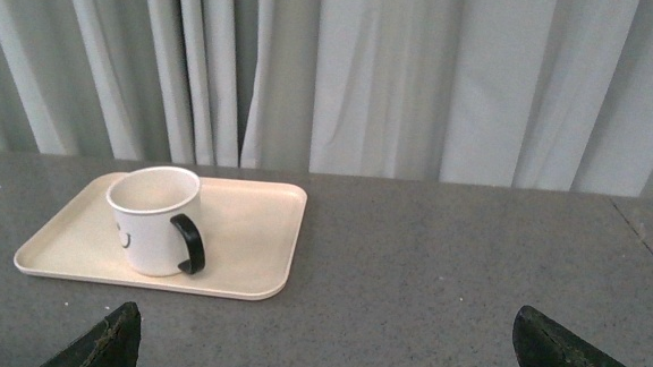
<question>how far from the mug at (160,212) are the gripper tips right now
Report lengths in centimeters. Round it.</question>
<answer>approximately 36 cm</answer>
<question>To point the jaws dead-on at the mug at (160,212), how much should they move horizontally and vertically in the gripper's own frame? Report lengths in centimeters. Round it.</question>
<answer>left 13 cm, down 14 cm</answer>
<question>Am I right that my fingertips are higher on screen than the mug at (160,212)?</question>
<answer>no</answer>
